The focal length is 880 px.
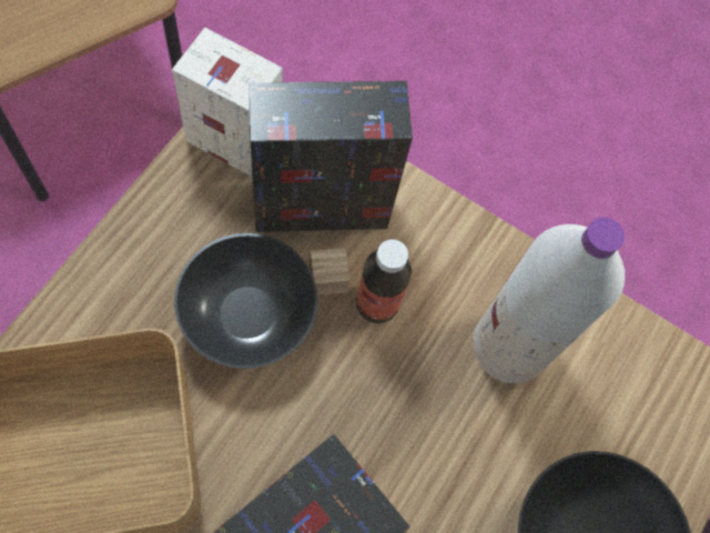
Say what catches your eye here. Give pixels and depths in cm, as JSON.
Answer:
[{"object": "bottle", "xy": [384, 282], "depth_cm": 89.0}, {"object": "block", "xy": [330, 271], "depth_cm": 97.0}, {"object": "box", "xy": [220, 96], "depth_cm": 91.5}, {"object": "bowl", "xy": [245, 300], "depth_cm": 98.7}]

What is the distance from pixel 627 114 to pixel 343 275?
1474 mm

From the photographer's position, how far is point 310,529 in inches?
34.97

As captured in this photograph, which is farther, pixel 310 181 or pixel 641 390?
pixel 641 390

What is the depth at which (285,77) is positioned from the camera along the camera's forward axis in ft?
7.137

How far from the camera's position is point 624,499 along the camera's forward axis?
93.3 cm

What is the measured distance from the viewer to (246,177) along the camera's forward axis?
104.9 centimetres

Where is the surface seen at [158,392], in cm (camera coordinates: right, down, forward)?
(-21.3, 13.6, 94.2)

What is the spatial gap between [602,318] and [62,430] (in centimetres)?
61.3

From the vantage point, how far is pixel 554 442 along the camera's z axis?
0.960 metres

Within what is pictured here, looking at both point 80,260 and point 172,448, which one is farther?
point 80,260

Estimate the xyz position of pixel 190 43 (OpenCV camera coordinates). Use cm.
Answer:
(-41.4, -55.8, 219.0)

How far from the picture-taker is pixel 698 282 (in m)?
2.055

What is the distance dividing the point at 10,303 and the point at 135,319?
1.064m

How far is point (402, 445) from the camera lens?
3.100 ft

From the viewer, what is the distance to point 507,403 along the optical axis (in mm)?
971

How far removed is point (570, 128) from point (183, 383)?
5.063ft

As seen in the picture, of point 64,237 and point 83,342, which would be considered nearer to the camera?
point 83,342
